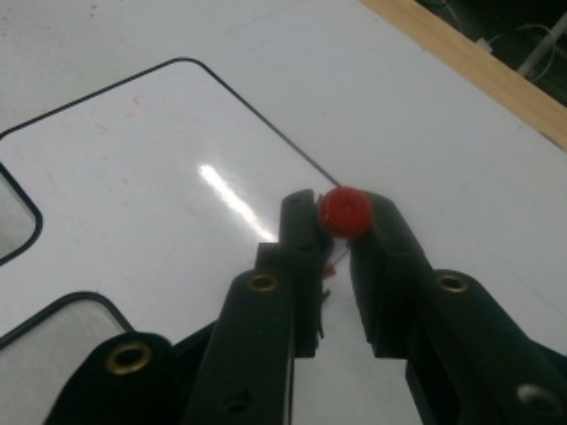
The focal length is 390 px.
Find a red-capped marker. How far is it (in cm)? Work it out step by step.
Pixel: (346, 213)
Edges: (319, 213), (371, 213)
Span in the image = 371 - 319 = 52 px
Physical span ≈ 1.2 cm
Distance = focal length × physical span / span in the image = 390 × 1.2 / 52 = 9.0 cm
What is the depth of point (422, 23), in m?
0.441
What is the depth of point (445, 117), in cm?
33.8
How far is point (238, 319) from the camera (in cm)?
6.2
